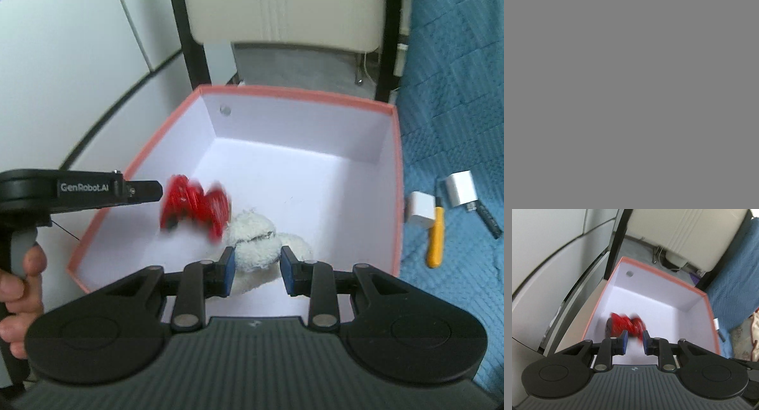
hey which is further back, the white plush toy seen at [255, 234] or the pink-rimmed box seen at [296, 93]
=> The pink-rimmed box.
Could you work out the distance between the pink-rimmed box seen at [296, 93] and the white plush toy seen at [255, 234]? Roughly is fine.
=> 220 millimetres.
Need depth of the spot at pixel [330, 215] from the camera. Roughly is fine.
=> 303 millimetres.
Say the depth of the spot at pixel [324, 323]. Roughly is fine.
=> 57 millimetres.
Does the spot at pixel [229, 120] sit beyond the 810 millimetres mark from the camera? Write 1 for yes and 0 for no.
=> 0
Estimate how far from the lens the spot at pixel [177, 305] is. Roughly is fine.
=> 66 millimetres.
depth of the spot at pixel [71, 152]
Roughly is fine.
=> 343 millimetres.
What's the distance from my viewpoint to the spot at pixel [360, 88]? Roughly is fine.
=> 1236 millimetres.
